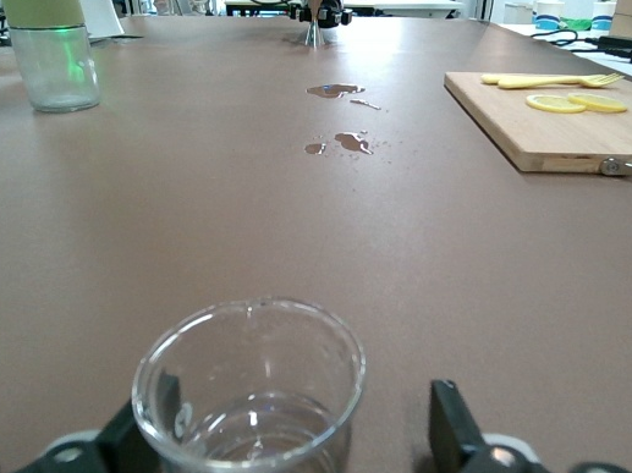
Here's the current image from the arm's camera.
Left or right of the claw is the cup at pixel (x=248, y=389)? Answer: left
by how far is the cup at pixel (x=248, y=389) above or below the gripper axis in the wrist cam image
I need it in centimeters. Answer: 0.3cm up
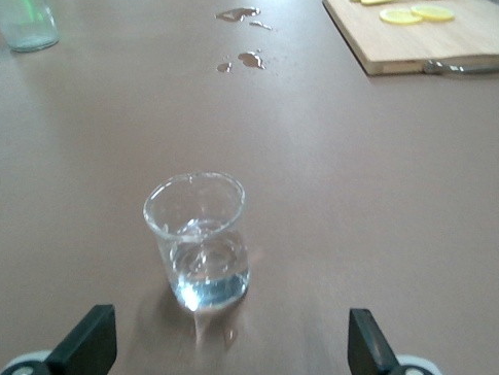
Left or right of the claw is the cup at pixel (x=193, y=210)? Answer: left
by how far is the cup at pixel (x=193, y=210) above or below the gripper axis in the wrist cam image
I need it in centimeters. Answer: 2.1cm up
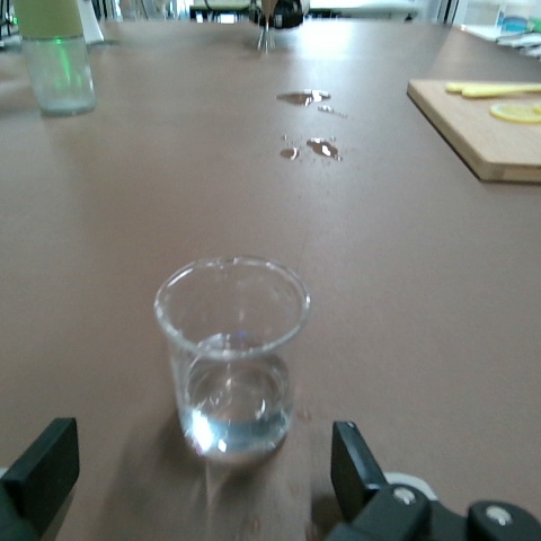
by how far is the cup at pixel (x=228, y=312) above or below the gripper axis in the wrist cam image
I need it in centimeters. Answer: 3.2cm up
